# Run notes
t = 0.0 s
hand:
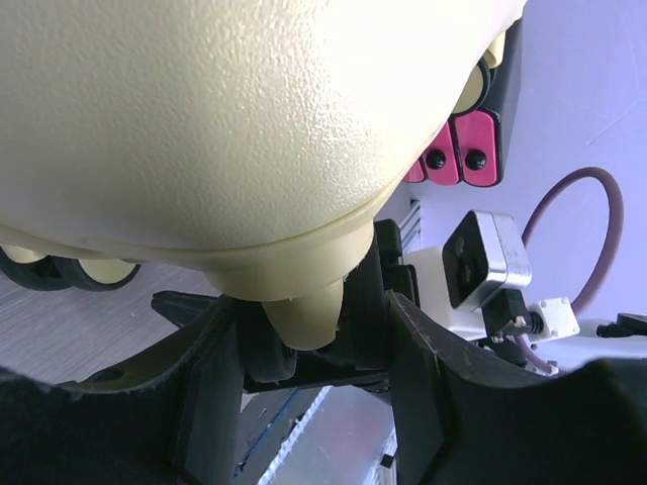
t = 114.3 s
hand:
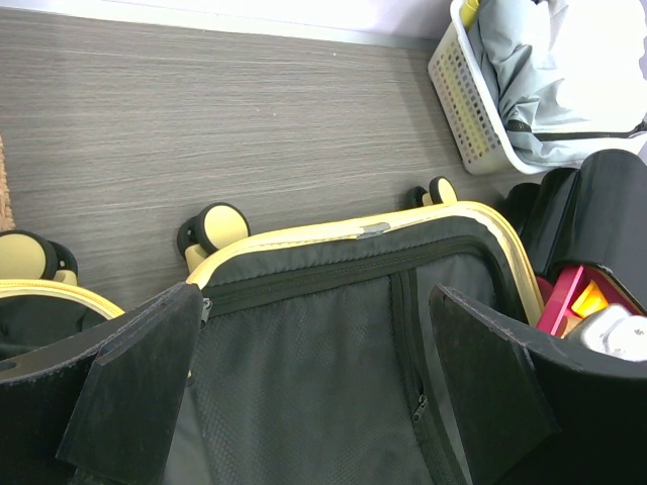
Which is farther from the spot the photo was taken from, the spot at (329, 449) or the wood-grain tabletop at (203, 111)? The wood-grain tabletop at (203, 111).
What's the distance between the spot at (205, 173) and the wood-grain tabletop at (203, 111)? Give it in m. 0.075 m.
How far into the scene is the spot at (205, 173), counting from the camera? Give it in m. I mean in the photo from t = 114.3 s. 0.424 m.
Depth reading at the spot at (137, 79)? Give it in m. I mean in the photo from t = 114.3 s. 0.415 m.
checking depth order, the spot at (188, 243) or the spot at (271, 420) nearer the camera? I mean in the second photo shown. The spot at (271, 420).
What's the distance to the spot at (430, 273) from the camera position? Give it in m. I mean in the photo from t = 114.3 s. 0.428 m.
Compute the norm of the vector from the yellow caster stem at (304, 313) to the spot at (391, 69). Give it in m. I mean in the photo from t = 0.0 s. 0.068 m.
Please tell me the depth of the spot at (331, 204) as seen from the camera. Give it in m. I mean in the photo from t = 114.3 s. 0.485 m.
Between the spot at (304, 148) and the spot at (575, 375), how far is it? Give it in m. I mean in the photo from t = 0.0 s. 0.051 m.
